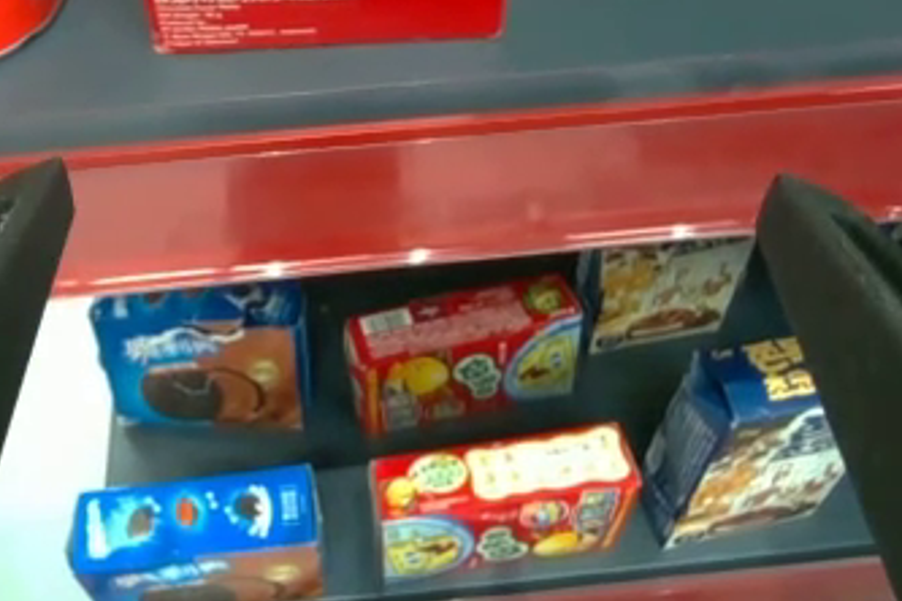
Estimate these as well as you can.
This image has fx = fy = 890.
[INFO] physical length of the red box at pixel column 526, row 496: 146 mm.
